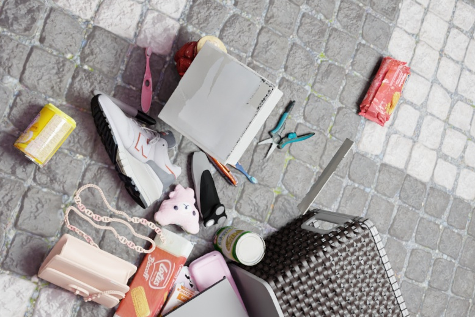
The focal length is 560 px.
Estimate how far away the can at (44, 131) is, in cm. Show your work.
Endpoints: (63, 112), (26, 157)
Actual size ≈ 10.7 cm
Size in pixels = sqrt((63 - 26)^2 + (157 - 112)^2) = 58 px
Depth = focal length * actual size / size in pixels = 560 * 10.7 / 58 = 103.3 cm
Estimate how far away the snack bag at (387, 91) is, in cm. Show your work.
Endpoints: (399, 60), (370, 120)
Actual size ≈ 16.0 cm
Size in pixels = sqrt((399 - 370)^2 + (120 - 60)^2) = 67 px
Depth = focal length * actual size / size in pixels = 560 * 16.0 / 67 = 133.7 cm
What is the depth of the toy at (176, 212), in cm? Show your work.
Endpoints: (188, 187), (189, 233)
Actual size ≈ 9.4 cm
Size in pixels = sqrt((189 - 188)^2 + (233 - 187)^2) = 46 px
Depth = focal length * actual size / size in pixels = 560 * 9.4 / 46 = 114.4 cm
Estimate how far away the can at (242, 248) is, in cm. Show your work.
Endpoints: (213, 237), (264, 253)
Actual size ≈ 11.1 cm
Size in pixels = sqrt((264 - 213)^2 + (253 - 237)^2) = 53 px
Depth = focal length * actual size / size in pixels = 560 * 11.1 / 53 = 117.3 cm
